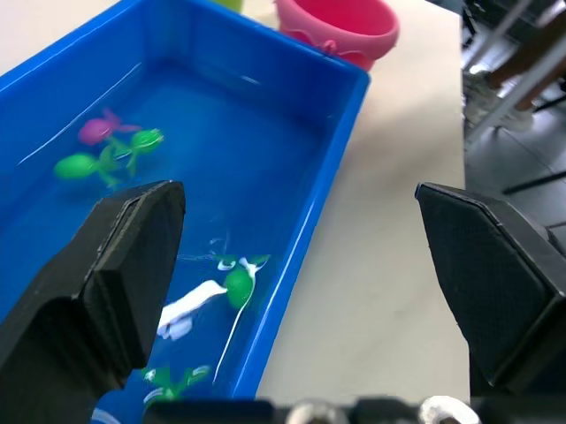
Depth-wise, of the point at (419, 110) and the point at (217, 355), the nearer is the point at (217, 355).
In terms of distance to the camera, between the point at (396, 158) and the point at (533, 299) the larger belongs to the point at (396, 158).
The depth of the point at (125, 72) is 26.5 cm.
A straight line from the point at (419, 110) to the point at (217, 355) would be 35.8 cm long.
